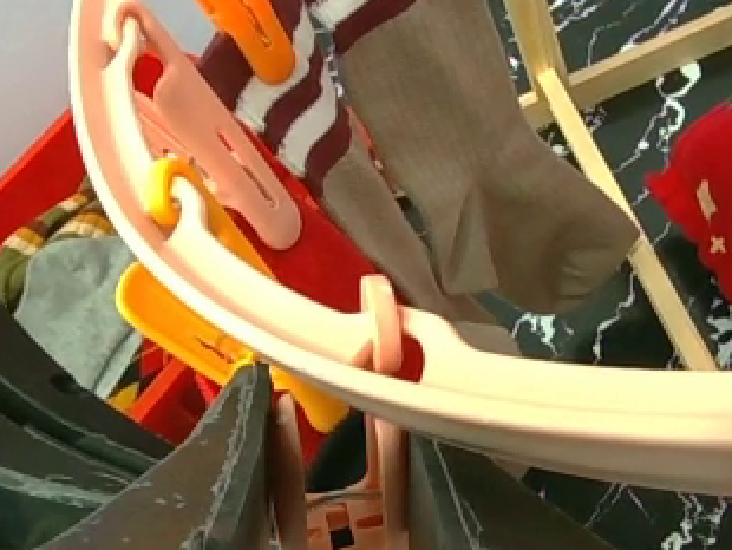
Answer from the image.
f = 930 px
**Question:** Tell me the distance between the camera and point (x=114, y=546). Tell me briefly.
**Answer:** Somewhere near 0.082 metres.

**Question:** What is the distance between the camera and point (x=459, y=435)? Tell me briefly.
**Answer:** Around 0.110 metres.

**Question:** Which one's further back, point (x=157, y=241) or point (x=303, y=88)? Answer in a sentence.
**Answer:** Point (x=303, y=88) lies farther out.

